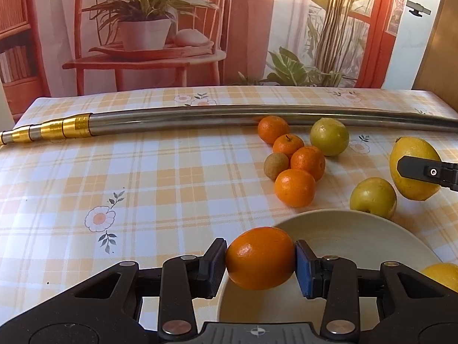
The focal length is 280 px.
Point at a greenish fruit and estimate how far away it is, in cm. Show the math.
Pixel: (329, 136)
Endpoints: (314, 123), (345, 149)
Span in pixels = √((345 - 314)² + (149 - 123)²) = 40 px
True span ≈ 4.7 cm
Depth = focal length × true span / span in pixels = 280 × 4.7 / 40 = 32.9 cm
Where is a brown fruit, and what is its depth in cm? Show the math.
Pixel: (277, 164)
Endpoints: (265, 174), (285, 155)
Span in pixels = √((285 - 265)² + (174 - 155)²) = 28 px
True span ≈ 2.8 cm
Depth = focal length × true span / span in pixels = 280 × 2.8 / 28 = 28.0 cm
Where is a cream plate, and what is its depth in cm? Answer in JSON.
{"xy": [342, 229], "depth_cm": 22.7}
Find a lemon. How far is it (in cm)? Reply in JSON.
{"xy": [450, 279], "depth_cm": 14.9}
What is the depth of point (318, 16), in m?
0.640
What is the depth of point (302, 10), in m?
0.626
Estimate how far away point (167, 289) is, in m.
0.077
